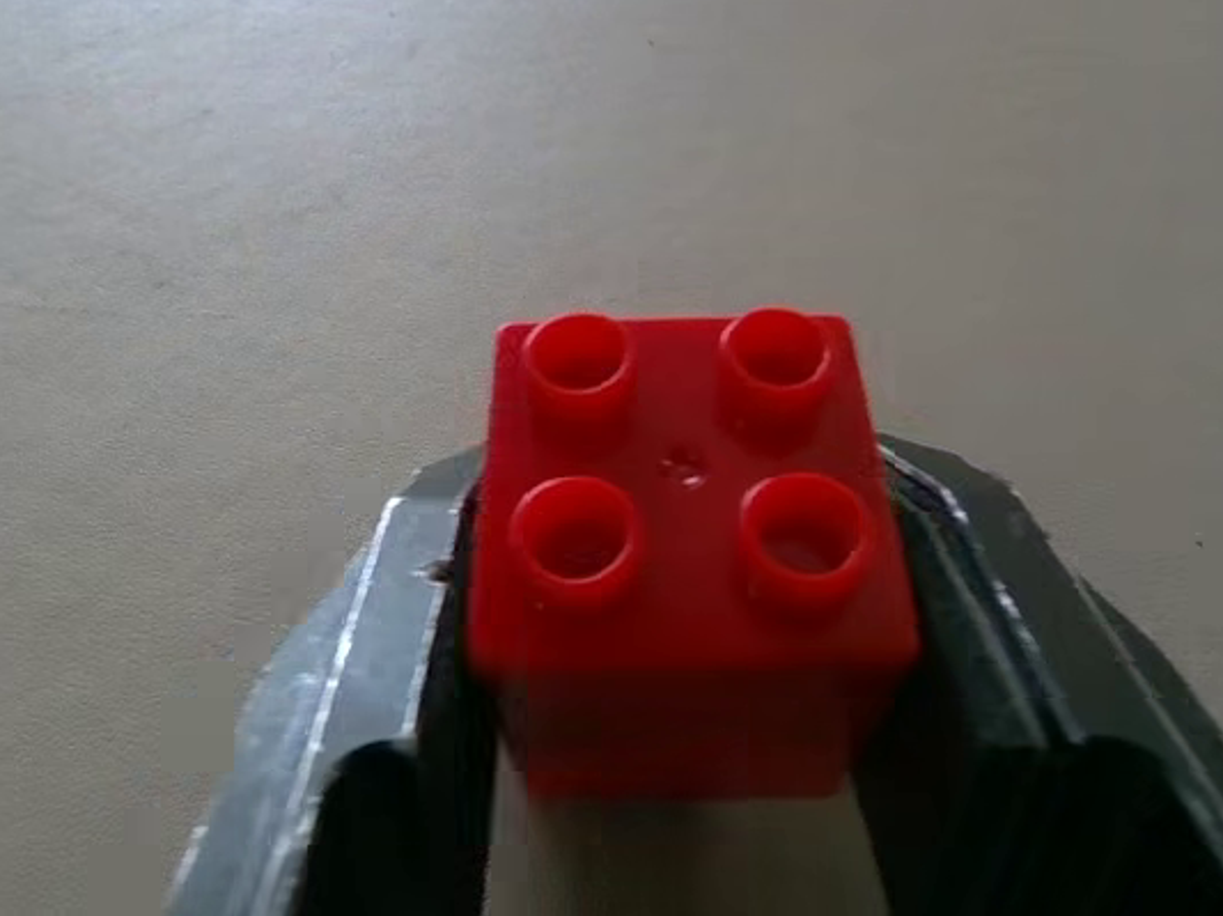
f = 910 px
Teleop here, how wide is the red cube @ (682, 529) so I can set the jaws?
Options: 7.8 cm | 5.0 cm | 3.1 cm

3.1 cm

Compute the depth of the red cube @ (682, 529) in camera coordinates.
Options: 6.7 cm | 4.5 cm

6.7 cm

